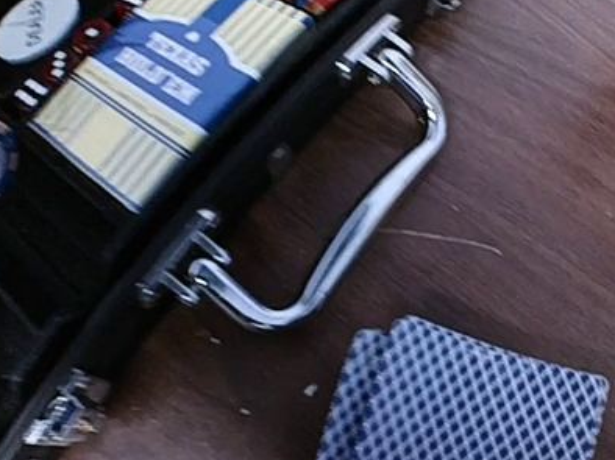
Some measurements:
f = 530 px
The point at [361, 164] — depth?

About 187 mm.

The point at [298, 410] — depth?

About 155 mm.

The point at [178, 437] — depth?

About 155 mm.

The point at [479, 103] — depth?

About 193 mm.

